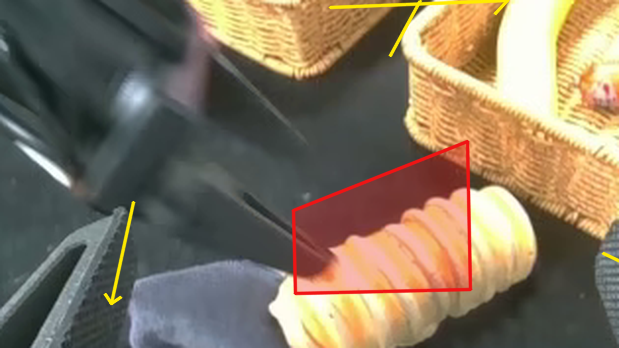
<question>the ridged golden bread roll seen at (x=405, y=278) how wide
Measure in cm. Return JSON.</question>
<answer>{"answer_cm": 5.6}</answer>
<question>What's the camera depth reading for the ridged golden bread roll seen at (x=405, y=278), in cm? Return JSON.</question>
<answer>{"answer_cm": 29.9}</answer>
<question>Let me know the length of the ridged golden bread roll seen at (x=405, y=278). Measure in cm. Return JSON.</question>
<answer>{"answer_cm": 13.7}</answer>
